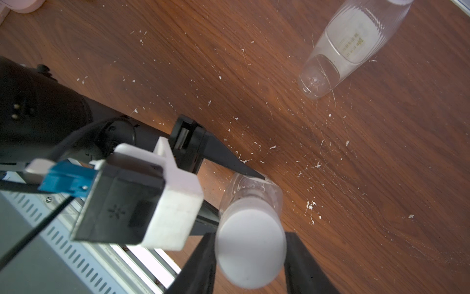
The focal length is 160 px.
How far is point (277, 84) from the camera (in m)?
0.321
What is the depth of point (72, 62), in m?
0.316
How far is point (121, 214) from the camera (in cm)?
6.8
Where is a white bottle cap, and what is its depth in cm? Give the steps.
Location: (250, 244)
Endpoints: (215, 242), (286, 242)
Apparent span = 286 - 215 = 71 px
Real span: about 3.6 cm
Depth = focal length * real span / apparent span = 160 * 3.6 / 71 = 8.1 cm
